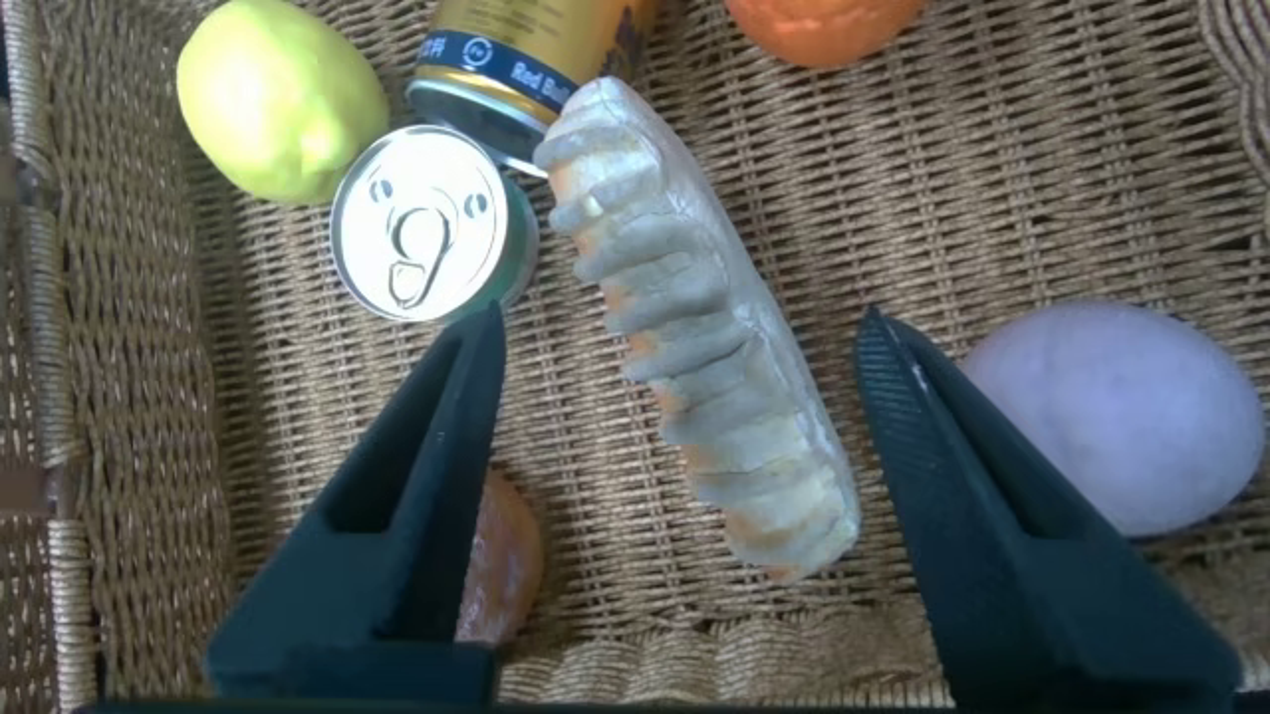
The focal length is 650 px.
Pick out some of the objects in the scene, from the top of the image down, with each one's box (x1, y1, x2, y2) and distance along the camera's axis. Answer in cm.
1. wicker basket: [0, 0, 1270, 712], 25.9 cm
2. yellow lemon: [177, 0, 389, 204], 20.4 cm
3. gold Red Bull can: [407, 0, 657, 177], 18.2 cm
4. silver can: [331, 125, 538, 321], 21.4 cm

